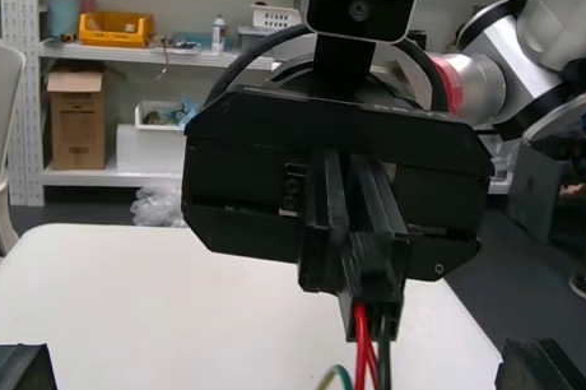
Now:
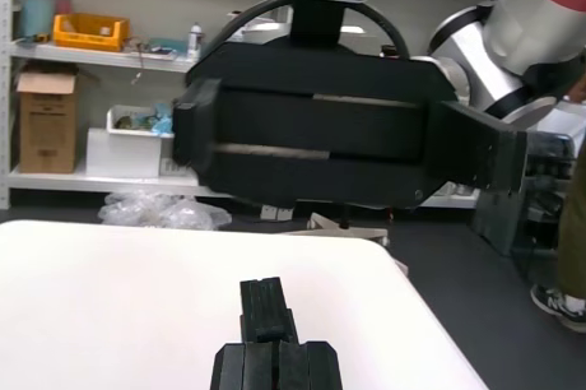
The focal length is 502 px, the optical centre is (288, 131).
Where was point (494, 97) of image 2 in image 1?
[533, 94]
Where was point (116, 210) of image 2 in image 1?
[147, 205]
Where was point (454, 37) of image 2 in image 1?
[486, 32]
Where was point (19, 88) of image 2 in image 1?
[49, 88]
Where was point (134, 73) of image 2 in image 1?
[159, 68]
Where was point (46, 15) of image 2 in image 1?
[72, 15]
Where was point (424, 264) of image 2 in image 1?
hidden
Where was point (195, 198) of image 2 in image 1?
hidden
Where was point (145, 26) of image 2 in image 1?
[169, 20]
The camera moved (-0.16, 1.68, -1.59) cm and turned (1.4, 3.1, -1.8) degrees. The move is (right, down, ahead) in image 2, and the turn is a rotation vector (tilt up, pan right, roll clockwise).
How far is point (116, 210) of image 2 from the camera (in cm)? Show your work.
Same point in image 1: (147, 205)
Lens distortion: small
Corrected for the turn = (147, 205) rotated by (-1.4, -3.1, 1.8) degrees = (114, 214)
Parallax in y = 214 − 210 = 4 px, too small to triangulate
Depth ≈ 264.2 cm
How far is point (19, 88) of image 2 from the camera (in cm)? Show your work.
Same point in image 1: (49, 88)
Lens distortion: small
Corrected for the turn = (49, 88) rotated by (-1.4, -3.1, 1.8) degrees = (17, 91)
Parallax in y = 91 − 88 = 3 px, too small to triangulate
Depth ≈ 247.0 cm
